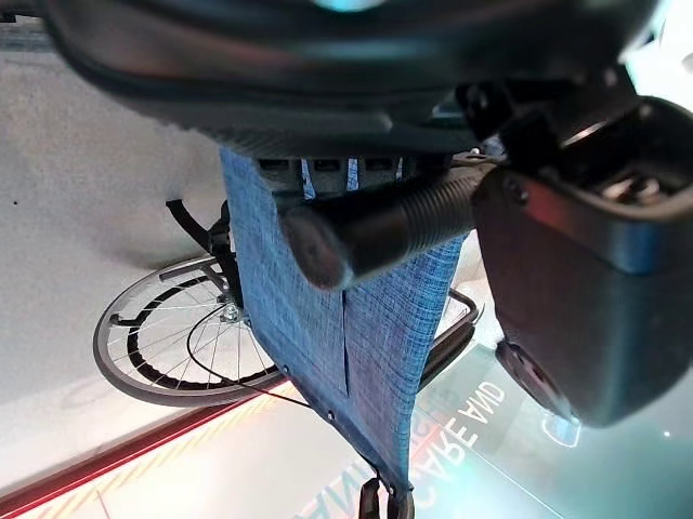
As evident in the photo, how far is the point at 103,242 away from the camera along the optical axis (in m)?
0.71

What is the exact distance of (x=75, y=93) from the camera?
1.884ft

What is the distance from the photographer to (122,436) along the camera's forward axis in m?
0.94

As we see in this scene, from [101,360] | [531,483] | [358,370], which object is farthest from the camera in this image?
[531,483]

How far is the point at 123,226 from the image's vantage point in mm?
724

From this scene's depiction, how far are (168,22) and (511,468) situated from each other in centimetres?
150.8

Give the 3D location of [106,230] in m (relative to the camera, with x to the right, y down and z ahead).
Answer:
(-0.544, -0.081, 0.703)

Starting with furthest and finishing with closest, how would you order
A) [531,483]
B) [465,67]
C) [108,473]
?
[531,483], [108,473], [465,67]

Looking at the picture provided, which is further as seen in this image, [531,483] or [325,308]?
[531,483]

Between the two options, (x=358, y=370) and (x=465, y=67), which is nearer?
(x=465, y=67)

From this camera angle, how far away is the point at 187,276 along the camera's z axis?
0.84m

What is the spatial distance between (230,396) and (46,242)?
18.81 inches

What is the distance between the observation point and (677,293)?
0.161 ft

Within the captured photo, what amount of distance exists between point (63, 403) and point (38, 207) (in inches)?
19.34

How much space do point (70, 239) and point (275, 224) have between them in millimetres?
569

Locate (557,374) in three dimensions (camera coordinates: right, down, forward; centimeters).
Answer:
(4.2, 2.3, 7.1)

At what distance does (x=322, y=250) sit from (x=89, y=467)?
1222 millimetres

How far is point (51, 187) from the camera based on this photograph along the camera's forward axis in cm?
60.6

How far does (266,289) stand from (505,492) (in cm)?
115.3

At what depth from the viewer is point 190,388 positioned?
1.806 ft

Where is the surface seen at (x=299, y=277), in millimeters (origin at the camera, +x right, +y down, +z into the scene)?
(-72, 9, 374)

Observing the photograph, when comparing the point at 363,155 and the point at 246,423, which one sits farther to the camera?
the point at 246,423

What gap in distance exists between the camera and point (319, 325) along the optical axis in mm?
373
